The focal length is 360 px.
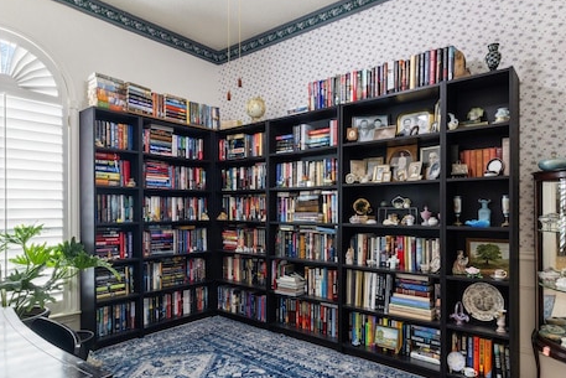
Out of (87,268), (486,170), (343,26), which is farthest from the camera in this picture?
(343,26)

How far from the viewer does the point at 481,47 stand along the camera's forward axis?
2638 millimetres

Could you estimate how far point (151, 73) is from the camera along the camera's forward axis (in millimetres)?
3879

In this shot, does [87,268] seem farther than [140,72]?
No

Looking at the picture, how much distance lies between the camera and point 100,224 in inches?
125

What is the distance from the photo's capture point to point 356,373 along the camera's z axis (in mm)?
2540

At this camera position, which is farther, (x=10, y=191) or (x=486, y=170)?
(x=10, y=191)

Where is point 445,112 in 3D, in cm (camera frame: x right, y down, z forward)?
(113, -53, 244)

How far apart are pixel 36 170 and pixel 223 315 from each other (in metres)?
2.24

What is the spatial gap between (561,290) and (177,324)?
330 cm

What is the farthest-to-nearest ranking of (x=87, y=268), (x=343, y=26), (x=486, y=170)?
(x=343, y=26) > (x=87, y=268) > (x=486, y=170)

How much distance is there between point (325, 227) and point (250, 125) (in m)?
1.31

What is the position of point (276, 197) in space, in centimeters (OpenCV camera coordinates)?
(-5, 9, 357)

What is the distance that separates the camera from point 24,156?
2969 mm

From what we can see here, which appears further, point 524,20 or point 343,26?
point 343,26

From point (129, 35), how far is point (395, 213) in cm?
312

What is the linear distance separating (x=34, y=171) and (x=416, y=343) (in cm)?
334

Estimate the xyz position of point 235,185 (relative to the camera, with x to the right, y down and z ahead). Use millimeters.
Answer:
(-498, -31, 3896)

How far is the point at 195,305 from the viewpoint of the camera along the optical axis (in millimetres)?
3879

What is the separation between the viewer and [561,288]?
2.10 meters

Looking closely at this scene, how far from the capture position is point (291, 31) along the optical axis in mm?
3820

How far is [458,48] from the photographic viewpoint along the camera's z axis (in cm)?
274

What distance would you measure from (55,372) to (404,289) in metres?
2.28
